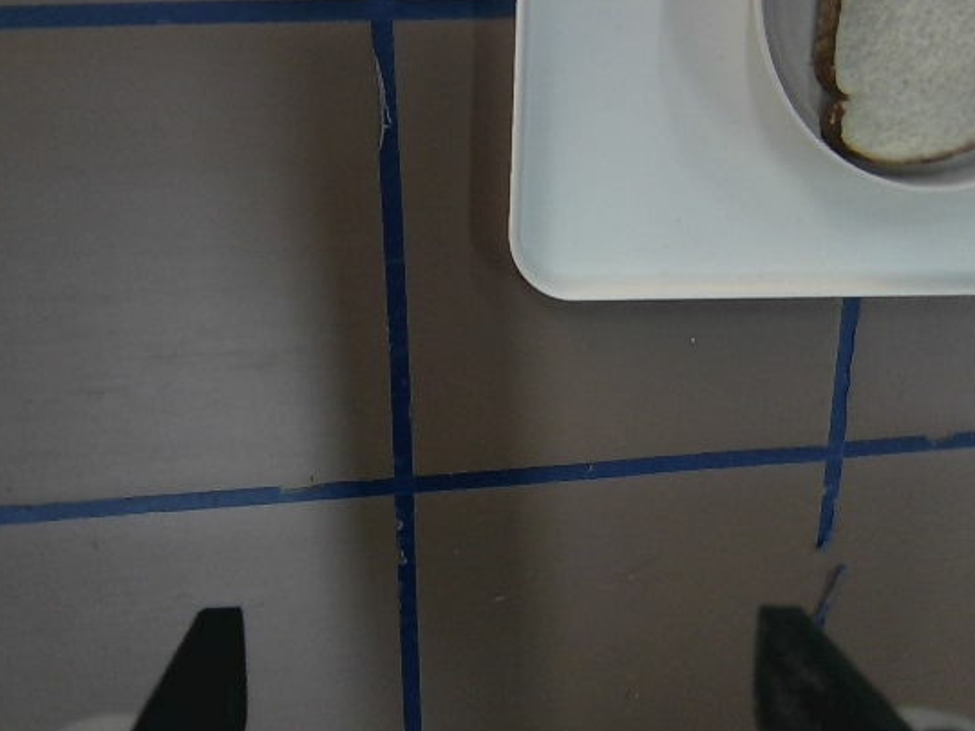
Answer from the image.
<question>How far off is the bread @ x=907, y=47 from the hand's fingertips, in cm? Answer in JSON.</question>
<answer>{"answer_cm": 34.5}</answer>
